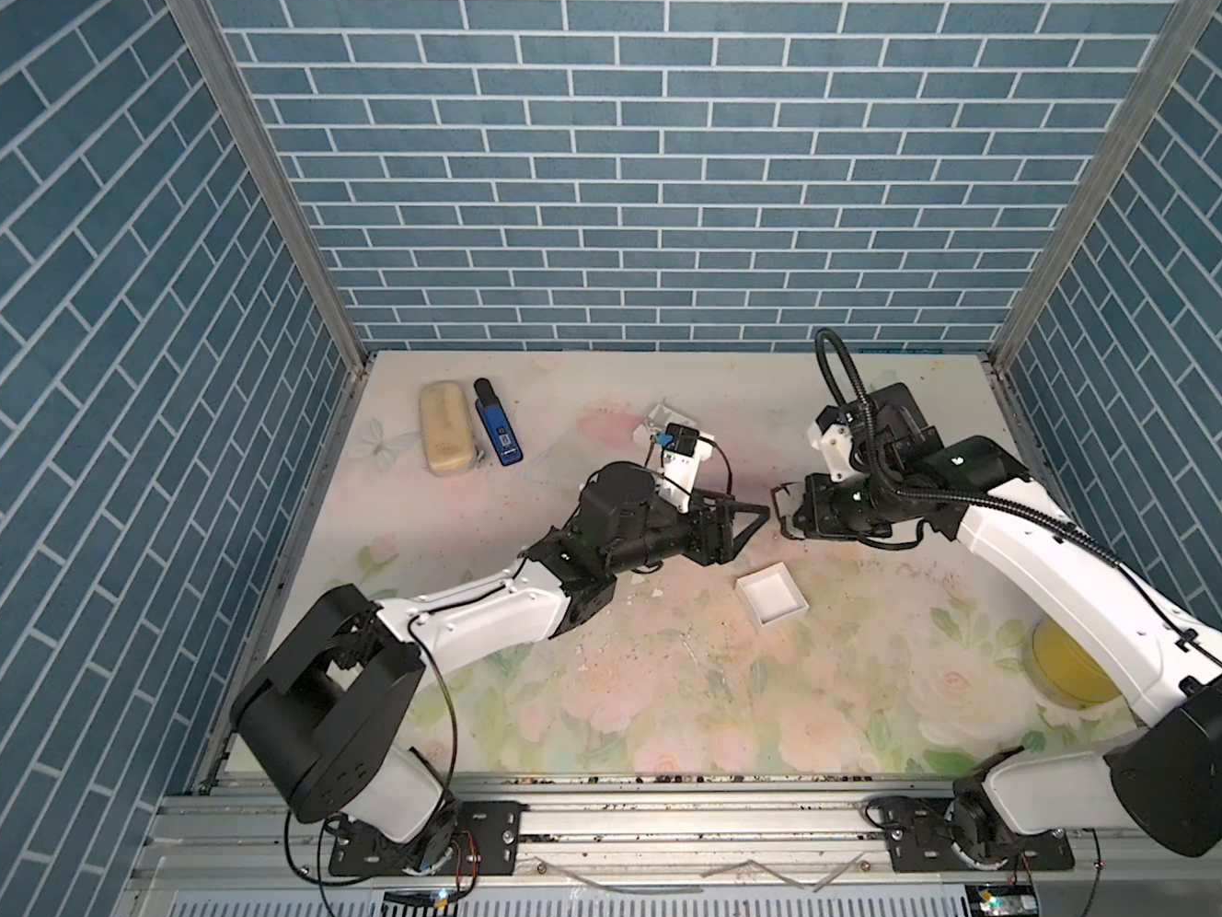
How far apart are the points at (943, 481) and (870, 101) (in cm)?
60.6
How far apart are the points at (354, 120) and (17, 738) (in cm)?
78.2
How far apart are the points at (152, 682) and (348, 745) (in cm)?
49.9
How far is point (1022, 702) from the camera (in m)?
0.863
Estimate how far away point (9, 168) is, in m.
0.592
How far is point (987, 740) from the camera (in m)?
0.835
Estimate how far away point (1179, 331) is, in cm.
86.2
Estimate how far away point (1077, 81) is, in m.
0.899
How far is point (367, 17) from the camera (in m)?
0.834
